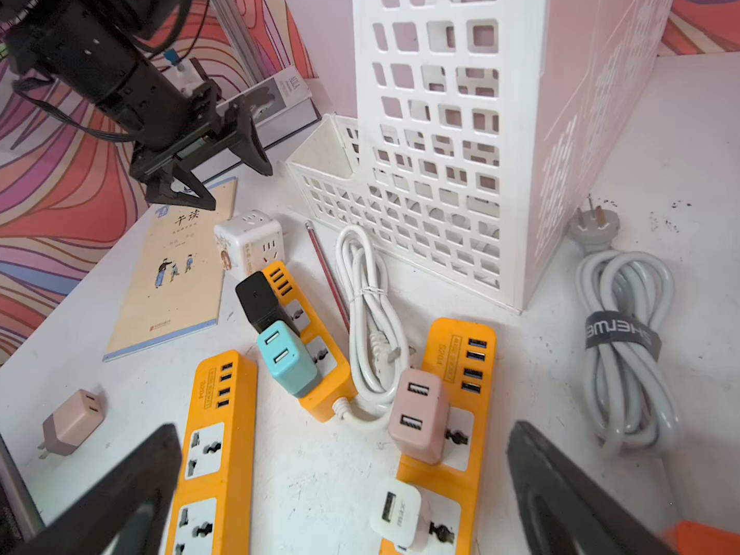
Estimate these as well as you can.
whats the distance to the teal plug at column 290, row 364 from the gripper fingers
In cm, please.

16.2 centimeters, roughly.

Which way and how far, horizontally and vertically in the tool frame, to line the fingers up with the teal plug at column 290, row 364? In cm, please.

In the gripper frame, pointing the fingers straight at the teal plug at column 290, row 364 calls for a shift of 4.1 centimeters to the left and 9.5 centimeters down.

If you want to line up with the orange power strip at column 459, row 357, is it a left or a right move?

That's right.

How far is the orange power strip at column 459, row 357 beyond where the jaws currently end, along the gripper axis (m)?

The orange power strip at column 459, row 357: 0.135 meters.

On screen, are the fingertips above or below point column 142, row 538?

The fingertips appear above point column 142, row 538 in the image.

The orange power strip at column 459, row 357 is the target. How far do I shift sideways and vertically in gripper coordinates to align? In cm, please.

Go 8.3 centimeters to the right and 9.8 centimeters down.

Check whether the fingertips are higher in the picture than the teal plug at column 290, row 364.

No.

